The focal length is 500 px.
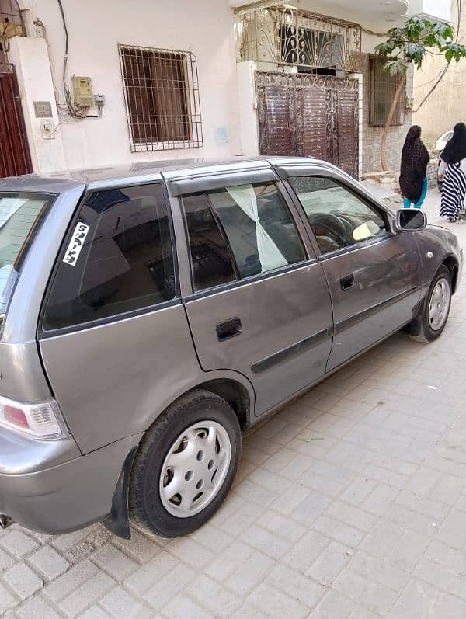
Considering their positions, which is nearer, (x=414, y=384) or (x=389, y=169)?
(x=414, y=384)

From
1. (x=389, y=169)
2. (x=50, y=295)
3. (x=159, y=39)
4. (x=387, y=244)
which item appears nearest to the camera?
(x=50, y=295)

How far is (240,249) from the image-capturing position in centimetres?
260

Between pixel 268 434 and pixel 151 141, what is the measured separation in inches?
203

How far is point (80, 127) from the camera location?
6.25m

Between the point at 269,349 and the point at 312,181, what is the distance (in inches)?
46.7

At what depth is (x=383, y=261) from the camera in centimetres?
354

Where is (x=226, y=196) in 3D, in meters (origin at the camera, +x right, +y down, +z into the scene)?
(-0.03, -0.59, 2.60)

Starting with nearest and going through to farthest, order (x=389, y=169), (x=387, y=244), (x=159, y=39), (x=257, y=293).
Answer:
(x=257, y=293) → (x=387, y=244) → (x=159, y=39) → (x=389, y=169)

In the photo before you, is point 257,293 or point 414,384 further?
point 414,384

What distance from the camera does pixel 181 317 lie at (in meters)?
2.21

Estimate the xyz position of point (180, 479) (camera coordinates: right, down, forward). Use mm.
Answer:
(-240, 779, 2301)

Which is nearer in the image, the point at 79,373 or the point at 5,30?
the point at 79,373

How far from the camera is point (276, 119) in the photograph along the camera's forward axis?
9016mm

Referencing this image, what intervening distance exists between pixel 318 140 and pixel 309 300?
26.7ft

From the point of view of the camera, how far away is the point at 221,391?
2561mm

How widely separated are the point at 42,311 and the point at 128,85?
19.0ft

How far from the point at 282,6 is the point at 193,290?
8.44 meters

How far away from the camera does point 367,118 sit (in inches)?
478

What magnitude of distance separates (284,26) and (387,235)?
23.6 ft

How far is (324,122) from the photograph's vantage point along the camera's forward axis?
10.3m

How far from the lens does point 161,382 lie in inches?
83.8

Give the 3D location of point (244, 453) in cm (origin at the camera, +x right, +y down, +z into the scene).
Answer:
(7, 89, 310)
